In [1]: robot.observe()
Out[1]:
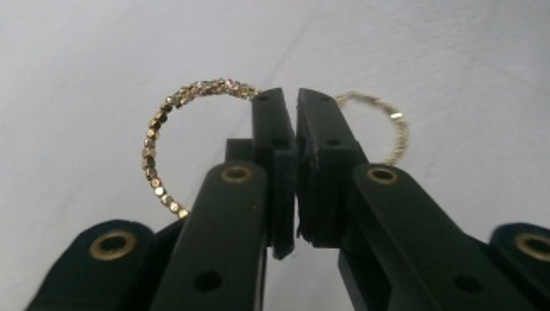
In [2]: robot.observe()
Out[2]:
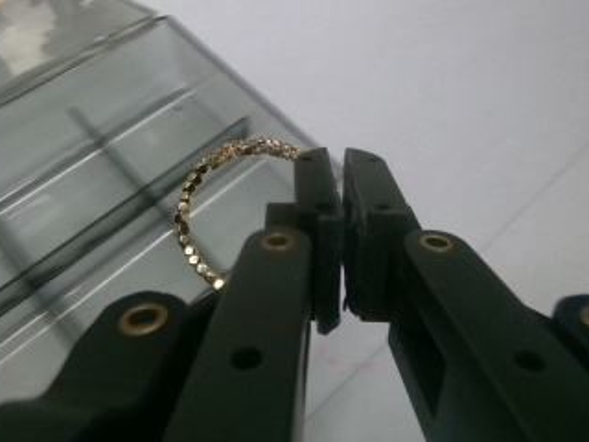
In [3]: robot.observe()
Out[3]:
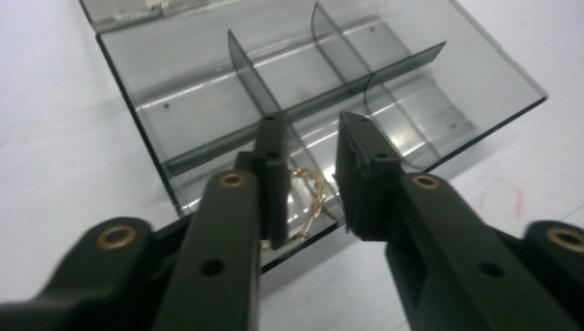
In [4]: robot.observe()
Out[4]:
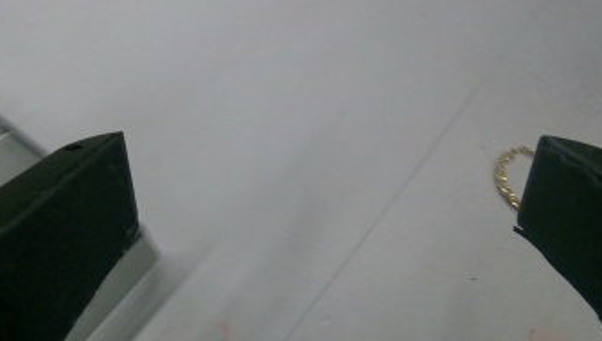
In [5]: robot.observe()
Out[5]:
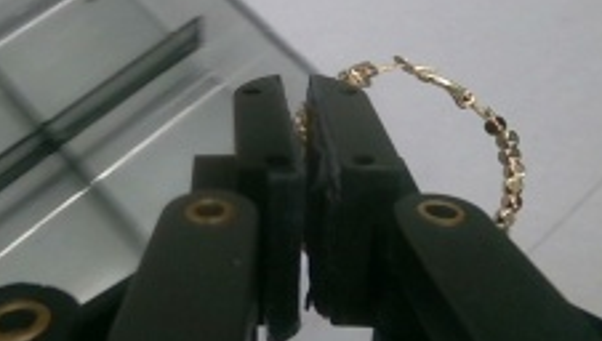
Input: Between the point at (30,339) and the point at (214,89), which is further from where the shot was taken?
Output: point at (214,89)
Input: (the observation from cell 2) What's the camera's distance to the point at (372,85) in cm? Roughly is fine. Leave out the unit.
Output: 24
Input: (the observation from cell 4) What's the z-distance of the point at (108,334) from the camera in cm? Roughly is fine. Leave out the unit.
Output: 16
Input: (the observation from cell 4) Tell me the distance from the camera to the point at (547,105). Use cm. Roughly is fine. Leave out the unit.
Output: 24
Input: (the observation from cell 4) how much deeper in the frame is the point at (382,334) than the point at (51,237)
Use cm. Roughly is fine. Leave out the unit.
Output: 11
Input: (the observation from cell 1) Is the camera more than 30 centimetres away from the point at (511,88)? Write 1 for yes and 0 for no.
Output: 0
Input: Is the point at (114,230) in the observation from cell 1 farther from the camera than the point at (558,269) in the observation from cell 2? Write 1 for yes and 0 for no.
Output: 0
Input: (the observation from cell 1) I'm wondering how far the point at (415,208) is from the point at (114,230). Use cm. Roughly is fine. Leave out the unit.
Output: 6
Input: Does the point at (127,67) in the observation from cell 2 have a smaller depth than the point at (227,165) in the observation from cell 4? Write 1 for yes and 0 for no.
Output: 0
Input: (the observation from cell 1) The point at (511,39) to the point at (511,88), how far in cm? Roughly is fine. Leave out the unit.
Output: 4
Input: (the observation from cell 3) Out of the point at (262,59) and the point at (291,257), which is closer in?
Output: point at (291,257)
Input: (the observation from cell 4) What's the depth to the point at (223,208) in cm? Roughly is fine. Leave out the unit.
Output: 19
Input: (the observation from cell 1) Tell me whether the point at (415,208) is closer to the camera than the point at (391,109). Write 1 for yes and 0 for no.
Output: 1
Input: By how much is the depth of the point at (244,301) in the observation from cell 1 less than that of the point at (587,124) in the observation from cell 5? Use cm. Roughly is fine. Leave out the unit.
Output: 17
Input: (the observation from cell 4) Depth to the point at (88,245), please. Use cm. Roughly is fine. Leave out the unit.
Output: 7
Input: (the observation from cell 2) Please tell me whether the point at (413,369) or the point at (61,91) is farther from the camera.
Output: point at (61,91)
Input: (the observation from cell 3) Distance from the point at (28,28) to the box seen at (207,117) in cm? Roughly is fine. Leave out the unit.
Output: 12
